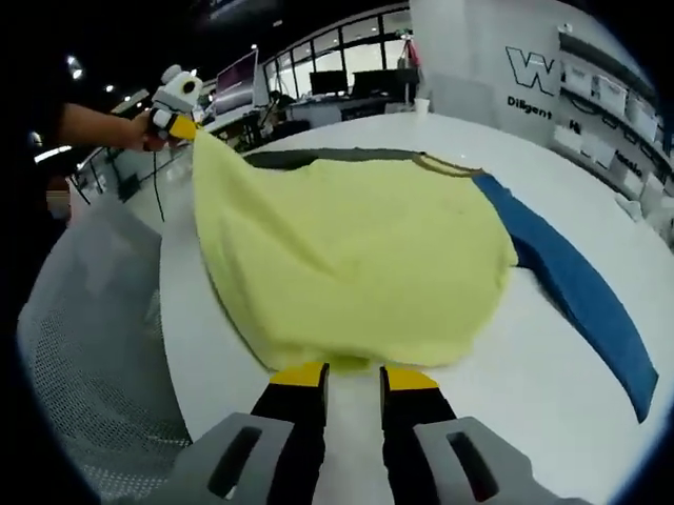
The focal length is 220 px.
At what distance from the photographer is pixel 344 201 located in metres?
0.27

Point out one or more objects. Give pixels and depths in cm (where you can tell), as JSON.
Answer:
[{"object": "white table", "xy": [527, 379]}, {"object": "yellow-bodied long-sleeved shirt", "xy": [359, 262], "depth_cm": 19.7}]

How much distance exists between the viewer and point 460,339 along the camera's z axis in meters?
0.14

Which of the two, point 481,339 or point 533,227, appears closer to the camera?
point 481,339

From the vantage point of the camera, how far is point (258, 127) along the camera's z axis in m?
0.73

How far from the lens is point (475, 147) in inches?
17.35

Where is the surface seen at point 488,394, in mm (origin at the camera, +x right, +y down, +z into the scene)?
(90, 85, 104)

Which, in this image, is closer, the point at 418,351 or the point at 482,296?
the point at 418,351

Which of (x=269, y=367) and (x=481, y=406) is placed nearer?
(x=481, y=406)

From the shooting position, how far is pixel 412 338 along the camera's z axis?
142 millimetres

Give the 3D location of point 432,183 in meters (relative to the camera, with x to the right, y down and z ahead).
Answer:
(0.120, -0.113, 0.290)

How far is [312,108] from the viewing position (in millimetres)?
2047

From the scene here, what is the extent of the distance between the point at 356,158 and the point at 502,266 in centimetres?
32.0

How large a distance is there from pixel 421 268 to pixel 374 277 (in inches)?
1.65

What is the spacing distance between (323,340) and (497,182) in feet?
1.13

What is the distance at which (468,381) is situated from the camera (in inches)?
4.49

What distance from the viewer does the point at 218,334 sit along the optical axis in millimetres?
156

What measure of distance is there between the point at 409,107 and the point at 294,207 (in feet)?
8.46
